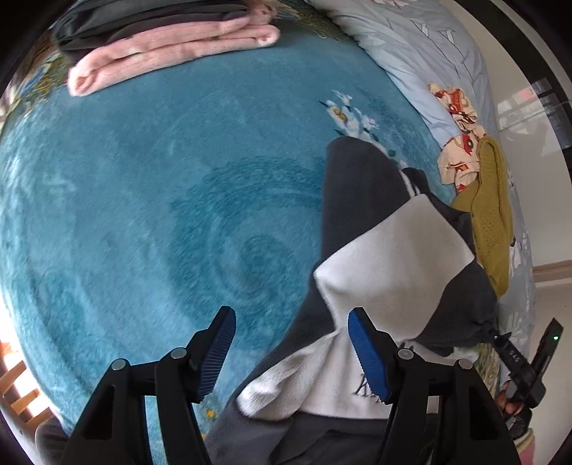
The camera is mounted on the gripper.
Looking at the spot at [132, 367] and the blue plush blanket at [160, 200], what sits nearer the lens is the spot at [132, 367].
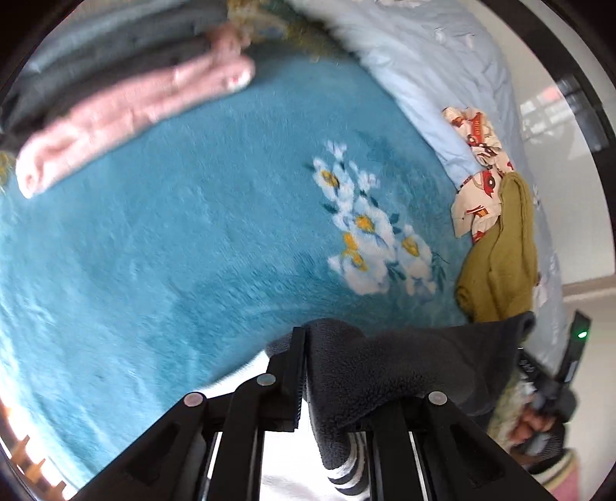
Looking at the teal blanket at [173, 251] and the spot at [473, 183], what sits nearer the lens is the teal blanket at [173, 251].
